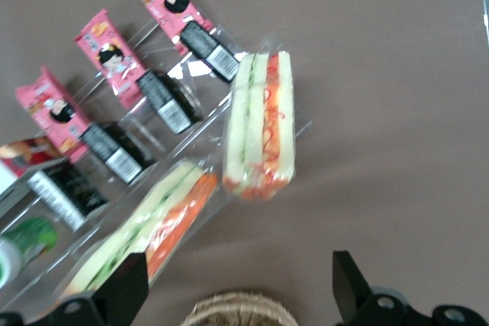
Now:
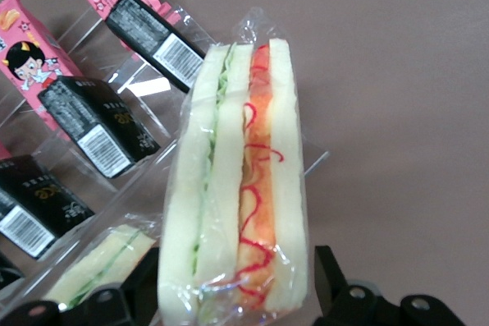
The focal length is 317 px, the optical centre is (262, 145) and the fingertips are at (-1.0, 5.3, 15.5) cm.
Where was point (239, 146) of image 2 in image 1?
[261, 110]
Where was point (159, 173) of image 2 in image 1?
[204, 134]
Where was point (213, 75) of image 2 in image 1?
[246, 72]
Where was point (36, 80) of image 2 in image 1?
[117, 71]
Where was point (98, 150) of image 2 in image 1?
[170, 116]
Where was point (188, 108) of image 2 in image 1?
[234, 91]
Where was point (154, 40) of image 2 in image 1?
[208, 49]
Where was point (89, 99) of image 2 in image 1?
[165, 84]
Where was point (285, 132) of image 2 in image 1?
[286, 104]
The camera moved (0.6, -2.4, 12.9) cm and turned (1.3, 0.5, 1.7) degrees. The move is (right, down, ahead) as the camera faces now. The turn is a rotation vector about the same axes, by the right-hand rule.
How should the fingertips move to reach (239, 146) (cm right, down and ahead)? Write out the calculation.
In image 1: (261, 110)
Lens distortion: small
Without the rotation = (261, 110) rotated by (-1.3, -0.5, -1.7) degrees = (257, 117)
Shift in y = 117 - 146 = -29 px
Pixels from centre = 117 - 145 = -28 px
Depth = (focal length * move down - pixels from centre * move ahead) / shift = (317 * (-2.4) - (-28) * 12.9) / (-29) = (-760.8 - (-361.2)) / (-29) = -399.6 / (-29) = 13.8 cm
Right of the camera = (x - centre x) * depth / focal length = (239 - 262) * 13.8 / 317 = -1.0 cm
Down from the camera = (y - centre y) * depth / focal length = (146 - 145) * 13.8 / 317 = 0.0 cm
From the fingertips = (right, down, depth) - fingertips = (-1.0, 0.0, 13.8) - (-1.0, 5.3, 15.5) = (0.0, -5.3, -1.7) cm
Between the fingers? no
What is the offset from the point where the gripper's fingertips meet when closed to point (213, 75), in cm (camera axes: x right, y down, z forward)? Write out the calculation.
In image 1: (246, 72)
Lens distortion: small
Without the rotation = (246, 72) rotated by (-1.3, -0.5, -1.7) degrees = (241, 80)
Shift in x = 241 - 213 = 28 px
Pixels from centre = 241 - 262 = -21 px
Depth = (focal length * move right - pixels from centre * move ahead) / shift = (317 * 0.6 - (-21) * 12.9) / 28 = (190.2 - (-270.9)) / 28 = 461.1 / 28 = 16.5 cm
Right of the camera = (x - centre x) * depth / focal length = (213 - 262) * 16.5 / 317 = -2.6 cm
Down from the camera = (y - centre y) * depth / focal length = (75 - 145) * 16.5 / 317 = -3.6 cm
From the fingertips = (right, down, depth) - fingertips = (-2.6, -3.6, 16.5) - (-1.0, 5.3, 15.5) = (-1.6, -8.9, 1.0) cm
Between the fingers? no
